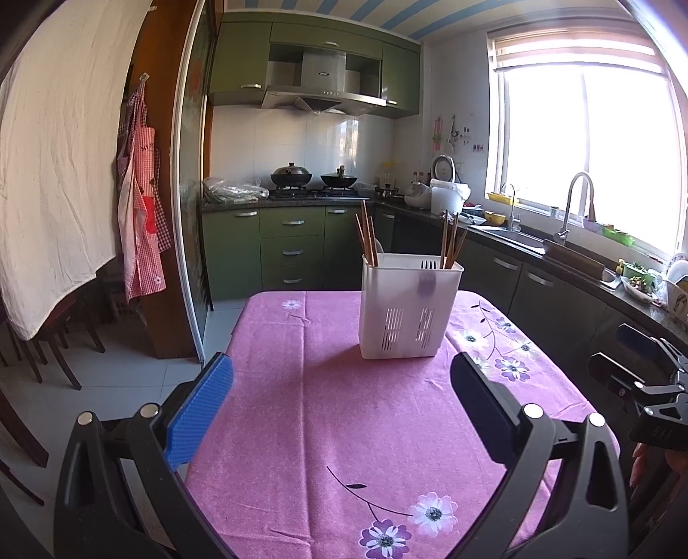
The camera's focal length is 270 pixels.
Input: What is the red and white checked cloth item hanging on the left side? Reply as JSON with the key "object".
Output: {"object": "apron"}
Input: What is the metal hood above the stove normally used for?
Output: Drawing away cooking smoke and steam
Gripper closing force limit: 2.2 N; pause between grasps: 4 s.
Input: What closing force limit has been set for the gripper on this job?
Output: The gripper's closing force limit is set to 2.2 N.
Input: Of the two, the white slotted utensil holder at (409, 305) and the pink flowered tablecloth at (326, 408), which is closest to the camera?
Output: The pink flowered tablecloth.
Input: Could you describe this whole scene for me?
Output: This is a kitchen with green cabinets, a dark countertop running around the corner and a bright window over the sink. In front is a table covered with a pink flowered cloth, with a white slotted container of utensils standing on it. Black gripper parts show at the bottom and right edges, and a red and white checked apron hangs on the left.
